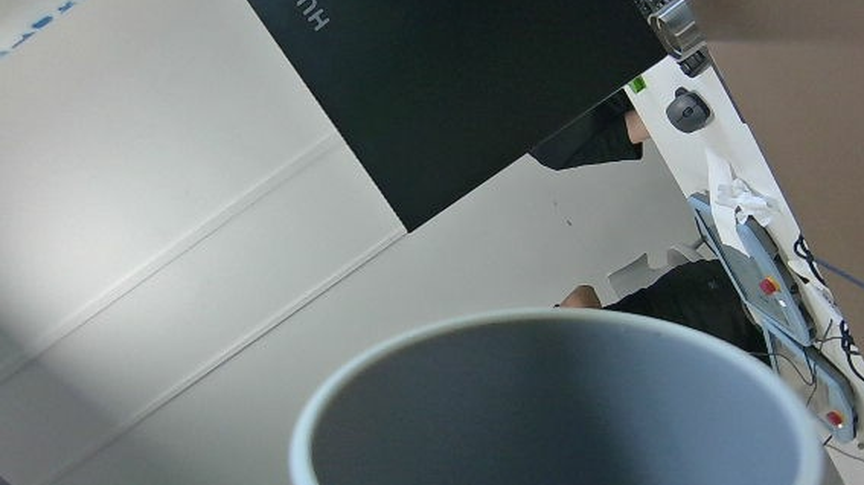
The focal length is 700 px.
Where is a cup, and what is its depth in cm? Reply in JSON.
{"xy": [567, 456], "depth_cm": 15.3}
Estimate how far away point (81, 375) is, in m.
2.71
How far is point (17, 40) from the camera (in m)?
2.32
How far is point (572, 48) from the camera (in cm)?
70.1
